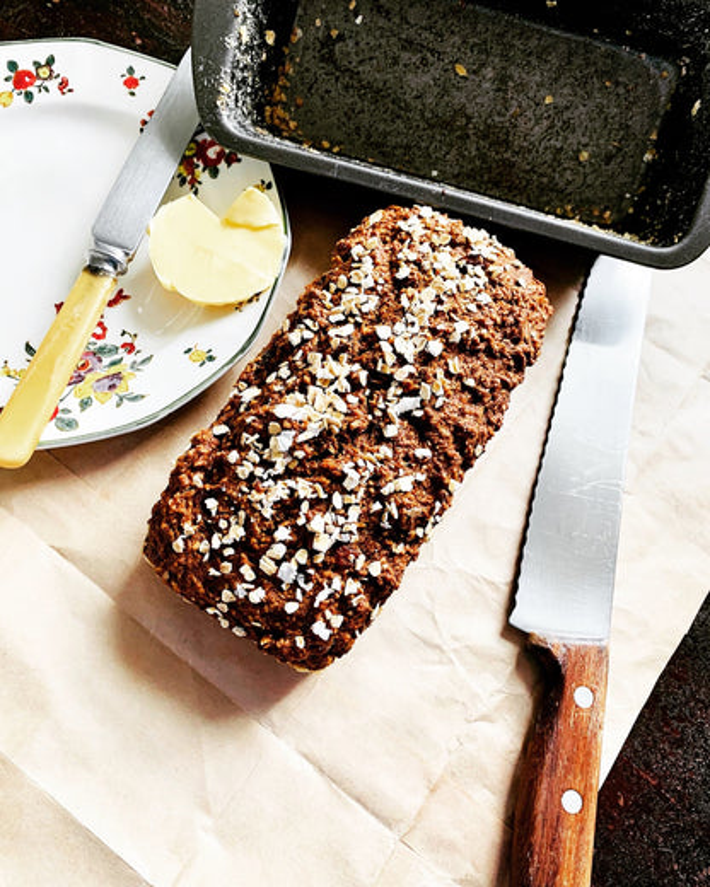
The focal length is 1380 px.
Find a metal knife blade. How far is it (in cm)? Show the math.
Location: (586, 463)
Edge pixels: (555, 637), (620, 261)
Size in pixels = sqrt((620 - 555)^2 + (637 - 261)^2) = 382 px
Real size ≈ 18.0 cm
Depth = focal length * real size / size in pixels = 1380 * 18.0 / 382 = 65.0 cm
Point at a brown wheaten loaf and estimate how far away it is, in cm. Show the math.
Location: (350, 435)
Edge pixels: (221, 623), (487, 234)
Size in pixels = sqrt((487 - 221)^2 + (623 - 234)^2) = 471 px
Real size ≈ 20.4 cm
Depth = focal length * real size / size in pixels = 1380 * 20.4 / 471 = 59.8 cm
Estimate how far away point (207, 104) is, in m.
0.645
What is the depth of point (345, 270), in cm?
61.9
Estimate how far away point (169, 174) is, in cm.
66.0
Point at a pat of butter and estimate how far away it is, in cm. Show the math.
Location: (217, 248)
Edge pixels: (151, 253), (284, 243)
Size in pixels = sqrt((284 - 151)^2 + (253 - 243)^2) = 133 px
Real size ≈ 6.3 cm
Depth = focal length * real size / size in pixels = 1380 * 6.3 / 133 = 65.4 cm
